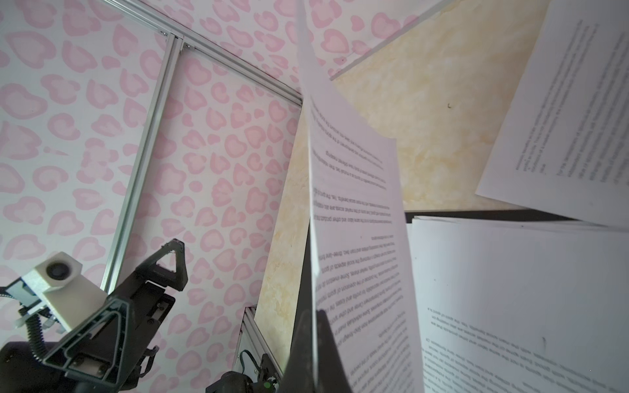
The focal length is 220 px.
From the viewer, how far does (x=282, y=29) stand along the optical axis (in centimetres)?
53.4

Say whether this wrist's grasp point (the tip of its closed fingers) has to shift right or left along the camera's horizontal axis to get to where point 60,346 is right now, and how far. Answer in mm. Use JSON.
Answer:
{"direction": "left", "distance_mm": 223}

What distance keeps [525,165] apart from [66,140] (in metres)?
0.871

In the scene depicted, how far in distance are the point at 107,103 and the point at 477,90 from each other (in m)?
0.789

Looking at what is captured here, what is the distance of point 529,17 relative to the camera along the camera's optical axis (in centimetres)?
25.3

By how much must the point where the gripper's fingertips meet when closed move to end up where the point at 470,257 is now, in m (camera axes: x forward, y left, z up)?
(0.151, -0.177, -0.012)

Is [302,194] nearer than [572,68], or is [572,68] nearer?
[572,68]

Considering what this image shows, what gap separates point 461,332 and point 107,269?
751 mm

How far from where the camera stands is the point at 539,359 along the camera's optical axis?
18.8 cm

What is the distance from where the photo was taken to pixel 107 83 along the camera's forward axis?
0.554m

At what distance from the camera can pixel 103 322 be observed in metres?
0.202

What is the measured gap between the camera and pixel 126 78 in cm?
57.2

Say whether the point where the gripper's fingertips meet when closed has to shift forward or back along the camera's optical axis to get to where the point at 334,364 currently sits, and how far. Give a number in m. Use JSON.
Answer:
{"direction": "back", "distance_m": 0.029}

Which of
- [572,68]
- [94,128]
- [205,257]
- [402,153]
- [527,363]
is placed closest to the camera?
[527,363]

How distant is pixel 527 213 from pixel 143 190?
0.790 metres

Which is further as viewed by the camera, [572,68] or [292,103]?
[292,103]

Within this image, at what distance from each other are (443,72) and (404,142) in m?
0.107

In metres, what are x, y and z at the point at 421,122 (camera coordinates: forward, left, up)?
(0.342, -0.170, 0.109)

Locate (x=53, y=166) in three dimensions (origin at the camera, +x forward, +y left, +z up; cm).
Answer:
(52.0, 61.4, 7.0)

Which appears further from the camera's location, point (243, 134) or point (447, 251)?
point (243, 134)

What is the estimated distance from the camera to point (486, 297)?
227 mm

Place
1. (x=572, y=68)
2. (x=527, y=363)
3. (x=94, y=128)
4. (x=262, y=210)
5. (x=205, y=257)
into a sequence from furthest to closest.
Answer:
(x=262, y=210) → (x=205, y=257) → (x=94, y=128) → (x=572, y=68) → (x=527, y=363)

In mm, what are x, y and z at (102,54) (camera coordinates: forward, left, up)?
(547, 523, 333)

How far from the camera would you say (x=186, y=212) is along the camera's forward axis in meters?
0.671

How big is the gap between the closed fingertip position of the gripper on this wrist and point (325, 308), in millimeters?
11

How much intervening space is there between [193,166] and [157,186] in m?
0.109

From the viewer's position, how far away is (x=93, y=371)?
20.2 centimetres
